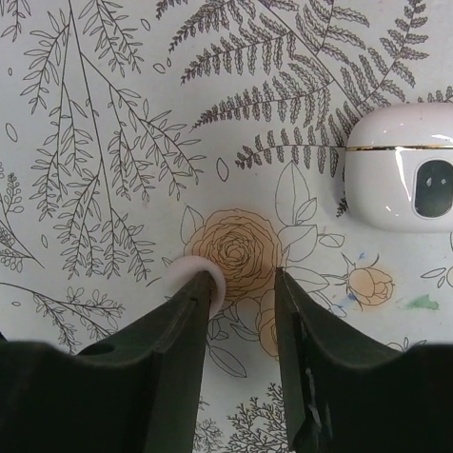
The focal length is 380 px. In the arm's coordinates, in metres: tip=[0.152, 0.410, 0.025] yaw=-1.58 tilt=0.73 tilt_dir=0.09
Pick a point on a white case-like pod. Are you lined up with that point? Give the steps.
White case-like pod: pixel (425, 170)
Spot straight below the gripper: (243, 274)
Offset right in the picture ≈ 0.063 m
Offset up in the picture ≈ 0.044 m
Picture right, in the arm's axes = (cos(yaw), sin(yaw)) = (cos(-1.58), sin(-1.58)) = (-0.009, -1.000)
Picture up, in the arm's axes = (-sin(yaw), cos(yaw)) = (1.000, -0.009)
Move = offset right × picture right + offset up × picture up = 0.063 × (-0.009, -1.000) + 0.044 × (1.000, -0.009) = (0.043, -0.063) m
New position = tip + move = (0.152, 0.410) + (0.043, -0.063) = (0.195, 0.347) m
Length of the move = √(0.043² + (-0.063)²) = 0.076 m
Lined up (within 0.02 m)? 0.076 ≥ 0.02, so no
